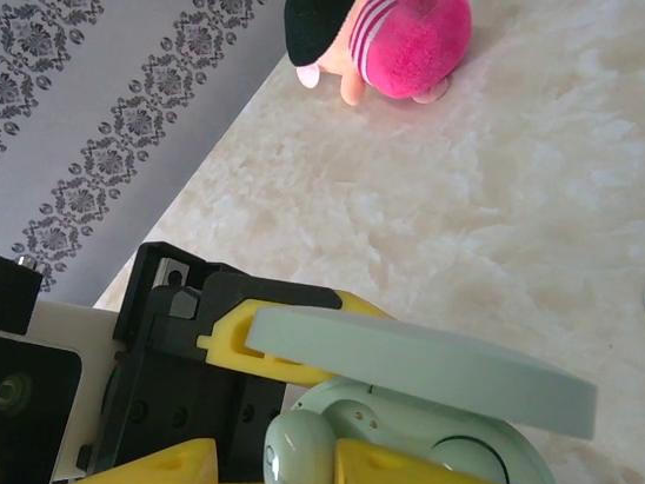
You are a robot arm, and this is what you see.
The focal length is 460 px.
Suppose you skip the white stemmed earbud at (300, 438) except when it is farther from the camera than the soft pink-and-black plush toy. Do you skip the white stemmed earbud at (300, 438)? Yes.
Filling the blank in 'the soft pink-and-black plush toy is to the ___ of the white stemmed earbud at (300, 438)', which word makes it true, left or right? Right.
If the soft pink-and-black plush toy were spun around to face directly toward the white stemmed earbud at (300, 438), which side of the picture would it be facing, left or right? Left.
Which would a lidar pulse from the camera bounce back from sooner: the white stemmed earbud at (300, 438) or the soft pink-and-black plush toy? The white stemmed earbud.
